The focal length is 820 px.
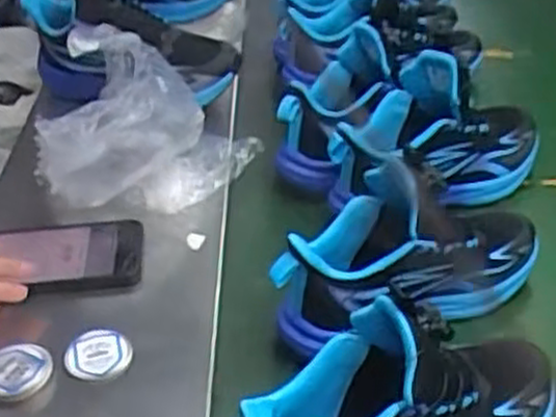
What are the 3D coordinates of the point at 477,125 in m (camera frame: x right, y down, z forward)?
(0.185, -0.077, 0.771)

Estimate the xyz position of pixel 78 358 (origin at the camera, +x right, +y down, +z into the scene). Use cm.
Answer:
(-15.5, 11.6, 63.2)

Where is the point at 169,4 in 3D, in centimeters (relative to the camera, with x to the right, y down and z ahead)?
(-13.2, -24.9, 100.9)

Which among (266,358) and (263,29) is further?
(263,29)

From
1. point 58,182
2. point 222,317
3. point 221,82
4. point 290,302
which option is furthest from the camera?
point 221,82

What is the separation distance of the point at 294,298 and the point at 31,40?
1111 millimetres

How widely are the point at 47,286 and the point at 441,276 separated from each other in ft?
1.080

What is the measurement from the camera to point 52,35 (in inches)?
36.80

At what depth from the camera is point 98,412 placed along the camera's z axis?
1.955 ft

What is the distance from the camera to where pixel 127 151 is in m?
0.750

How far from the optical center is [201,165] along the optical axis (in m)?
0.840

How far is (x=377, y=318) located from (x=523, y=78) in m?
0.619

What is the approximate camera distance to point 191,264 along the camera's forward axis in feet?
2.435

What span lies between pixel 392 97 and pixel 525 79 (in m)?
0.319

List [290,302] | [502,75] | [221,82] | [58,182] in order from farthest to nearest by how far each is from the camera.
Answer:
[502,75], [221,82], [58,182], [290,302]

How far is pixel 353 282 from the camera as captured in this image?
0.596 meters

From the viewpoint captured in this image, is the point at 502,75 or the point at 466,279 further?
the point at 502,75

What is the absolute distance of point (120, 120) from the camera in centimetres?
73.6

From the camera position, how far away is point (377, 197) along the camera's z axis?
65.5 centimetres

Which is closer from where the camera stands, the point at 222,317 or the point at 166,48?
the point at 222,317

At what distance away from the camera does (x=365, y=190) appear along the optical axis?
659mm

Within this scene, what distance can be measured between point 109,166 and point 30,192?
48.1cm

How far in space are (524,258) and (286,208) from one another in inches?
9.28
